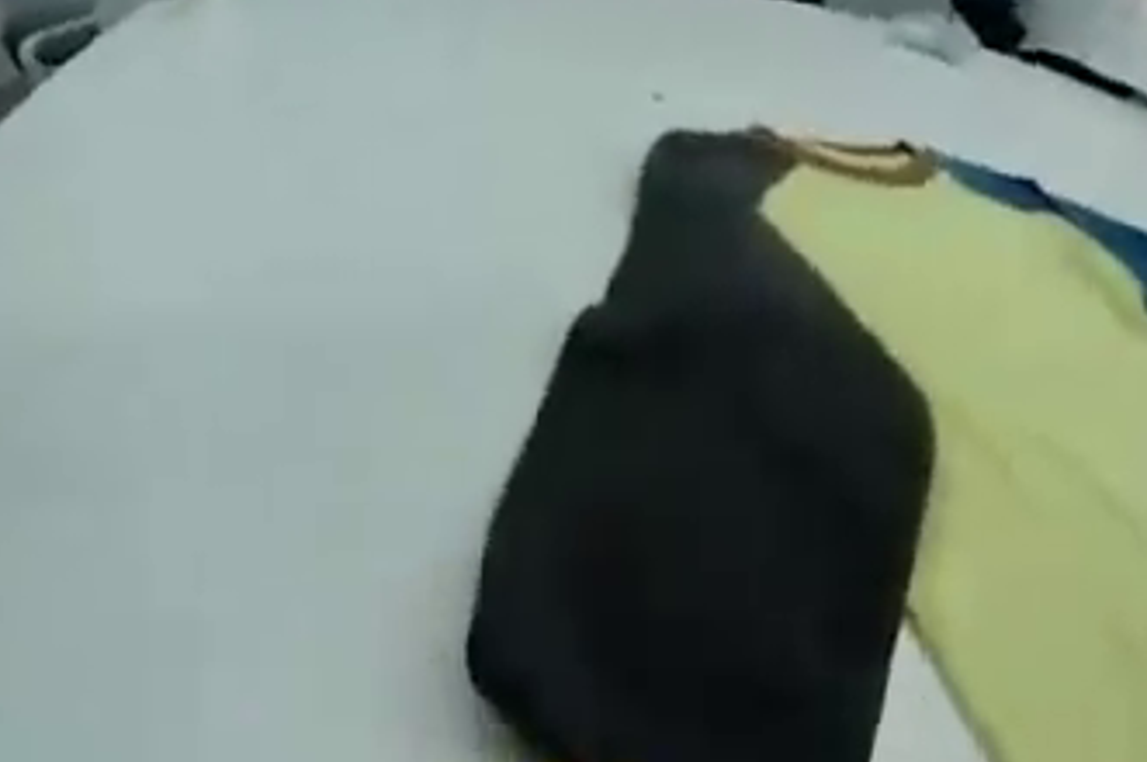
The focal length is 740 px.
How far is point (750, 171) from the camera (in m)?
0.368
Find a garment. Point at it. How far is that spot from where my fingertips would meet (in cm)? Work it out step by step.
Where the fingertips would meet: at (592, 730), depth: about 12.4 cm
Garment: at (712, 500), depth: about 19.6 cm
Ahead = object depth - fingertip depth = 19.6 - 12.4 = 7.2 cm
Right of the fingertips: about 3.1 cm
Down from the fingertips: about -3.6 cm
Total distance = sqrt(ahead^2 + right^2 + down^2) = sqrt(7.2^2 + 3.1^2 + (-3.6)^2) = 8.6 cm
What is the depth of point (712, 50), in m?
0.599
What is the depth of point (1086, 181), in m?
0.544
